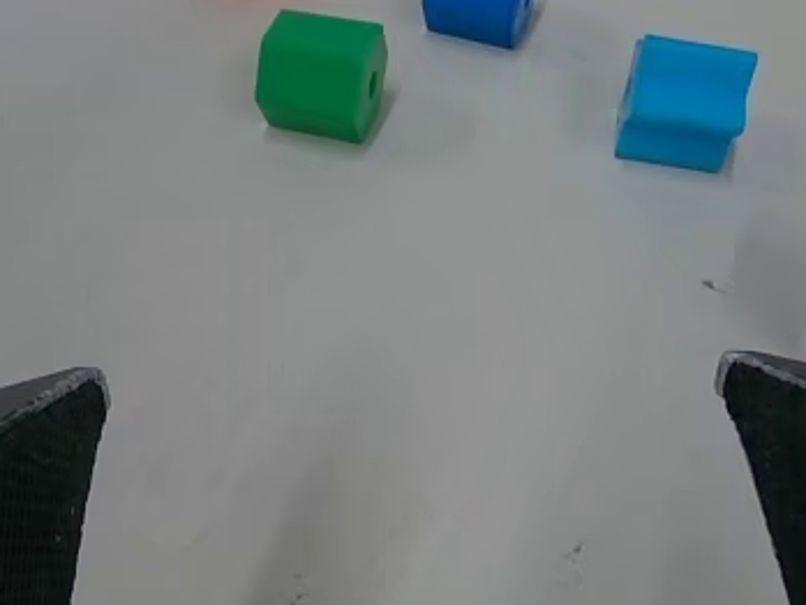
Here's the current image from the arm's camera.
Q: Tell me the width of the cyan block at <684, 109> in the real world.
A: ~3.0 centimetres
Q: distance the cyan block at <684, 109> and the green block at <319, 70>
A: ~9.8 centimetres
